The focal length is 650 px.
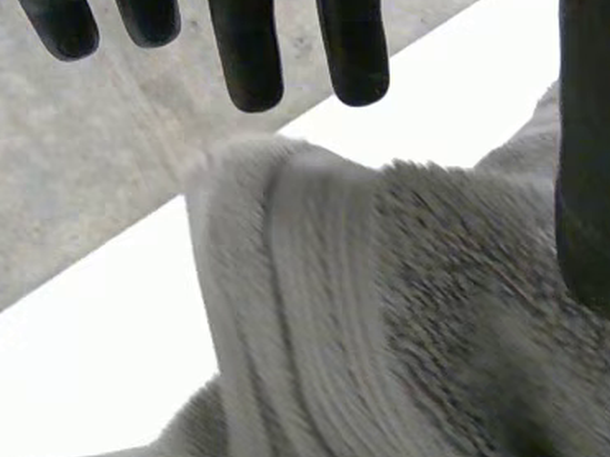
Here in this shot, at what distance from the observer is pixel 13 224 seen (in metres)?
0.651

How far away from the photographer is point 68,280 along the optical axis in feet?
2.106

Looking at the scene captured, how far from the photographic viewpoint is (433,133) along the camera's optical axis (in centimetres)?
54.1

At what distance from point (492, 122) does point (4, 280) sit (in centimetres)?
48.8

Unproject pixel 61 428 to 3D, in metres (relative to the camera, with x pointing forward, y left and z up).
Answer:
(0.387, 0.142, -0.117)

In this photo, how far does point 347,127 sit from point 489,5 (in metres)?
0.354

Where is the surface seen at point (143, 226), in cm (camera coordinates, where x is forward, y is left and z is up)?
(68.8, 16.8, 0.3)

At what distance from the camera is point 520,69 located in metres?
0.586

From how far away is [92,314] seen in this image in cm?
52.9

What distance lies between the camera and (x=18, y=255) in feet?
2.155

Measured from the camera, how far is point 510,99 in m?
0.535

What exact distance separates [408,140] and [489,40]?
24.9 cm

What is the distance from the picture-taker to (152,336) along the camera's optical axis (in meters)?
0.439

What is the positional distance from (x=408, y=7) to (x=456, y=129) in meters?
0.390

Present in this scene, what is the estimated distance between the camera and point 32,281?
0.664 m

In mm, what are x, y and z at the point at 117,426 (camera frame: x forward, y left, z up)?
(359, 102, -108)
